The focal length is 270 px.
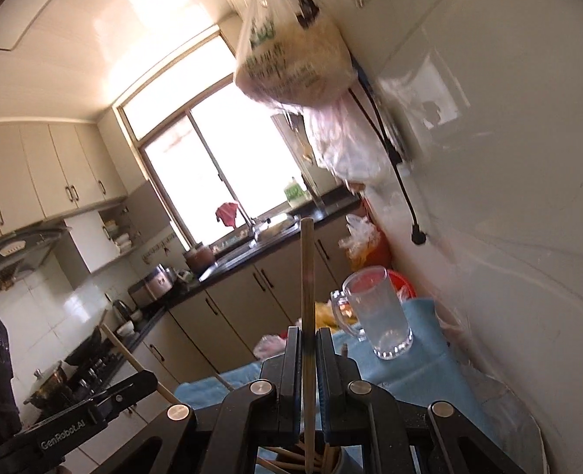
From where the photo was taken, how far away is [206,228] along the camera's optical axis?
216.5cm

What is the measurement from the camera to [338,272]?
1501 millimetres

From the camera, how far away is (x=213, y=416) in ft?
0.21

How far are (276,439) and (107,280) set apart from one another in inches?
92.66

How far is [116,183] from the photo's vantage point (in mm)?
1912

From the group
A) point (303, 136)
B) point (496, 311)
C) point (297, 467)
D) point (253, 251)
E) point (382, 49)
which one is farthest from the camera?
point (303, 136)

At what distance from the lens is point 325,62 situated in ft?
1.28

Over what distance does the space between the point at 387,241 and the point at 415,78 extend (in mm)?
1011

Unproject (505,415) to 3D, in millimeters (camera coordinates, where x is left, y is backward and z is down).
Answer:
(-377, -272, 303)

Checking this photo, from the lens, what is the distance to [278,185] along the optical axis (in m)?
2.02

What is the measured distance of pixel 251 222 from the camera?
6.567ft

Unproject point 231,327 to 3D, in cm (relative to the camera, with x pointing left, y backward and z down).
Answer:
(39.8, -164.0, 58.0)

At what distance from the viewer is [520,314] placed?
26.2 cm

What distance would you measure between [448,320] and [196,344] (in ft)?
5.34

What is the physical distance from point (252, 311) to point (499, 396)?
4.731 feet

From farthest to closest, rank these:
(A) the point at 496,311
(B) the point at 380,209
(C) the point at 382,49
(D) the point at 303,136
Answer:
(D) the point at 303,136 > (B) the point at 380,209 > (A) the point at 496,311 > (C) the point at 382,49

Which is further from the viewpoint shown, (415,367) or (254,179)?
(254,179)

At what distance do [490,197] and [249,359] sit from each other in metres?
1.78

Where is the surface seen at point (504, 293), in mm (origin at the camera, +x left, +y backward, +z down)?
(-319, -299, 75)

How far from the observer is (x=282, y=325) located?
63.47 inches

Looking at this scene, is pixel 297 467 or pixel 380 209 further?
pixel 380 209

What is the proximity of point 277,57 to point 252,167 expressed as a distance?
1.65 m

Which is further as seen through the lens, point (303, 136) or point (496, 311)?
point (303, 136)
